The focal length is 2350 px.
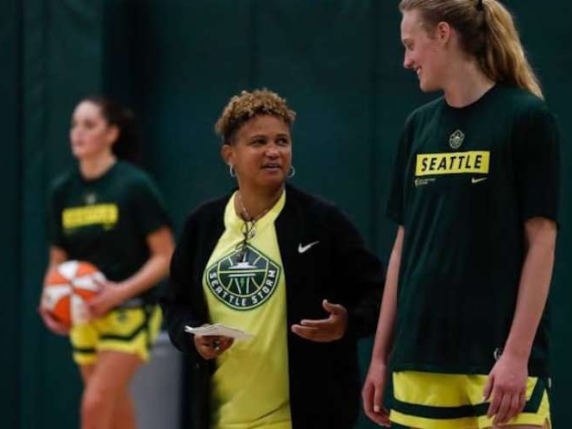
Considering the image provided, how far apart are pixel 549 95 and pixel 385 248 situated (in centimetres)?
155

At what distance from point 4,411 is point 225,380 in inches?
317

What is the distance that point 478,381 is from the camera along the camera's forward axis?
6.32 meters

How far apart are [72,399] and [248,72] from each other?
2.38 meters

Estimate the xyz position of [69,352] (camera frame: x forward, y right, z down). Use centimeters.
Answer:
(1473, -135, 86)

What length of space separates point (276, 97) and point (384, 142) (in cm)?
540

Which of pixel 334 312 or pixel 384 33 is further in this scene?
pixel 384 33

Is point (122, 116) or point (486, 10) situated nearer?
point (486, 10)

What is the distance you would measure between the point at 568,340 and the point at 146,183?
2.56 metres

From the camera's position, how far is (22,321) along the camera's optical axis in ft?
49.5

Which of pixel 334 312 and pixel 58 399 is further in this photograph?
pixel 58 399

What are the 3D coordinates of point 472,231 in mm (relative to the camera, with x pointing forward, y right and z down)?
(6337, 501, 46)

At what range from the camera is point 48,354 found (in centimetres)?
1484

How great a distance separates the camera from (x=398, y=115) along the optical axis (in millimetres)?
13071

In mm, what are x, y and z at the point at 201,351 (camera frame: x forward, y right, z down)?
(7398, -266, 431)

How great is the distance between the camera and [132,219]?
42.5 ft

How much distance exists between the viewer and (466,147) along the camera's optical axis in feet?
21.1

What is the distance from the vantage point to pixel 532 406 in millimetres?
6235

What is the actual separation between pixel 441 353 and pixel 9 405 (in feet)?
30.6

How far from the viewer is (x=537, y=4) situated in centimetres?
1212

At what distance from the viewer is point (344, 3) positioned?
13.4 metres
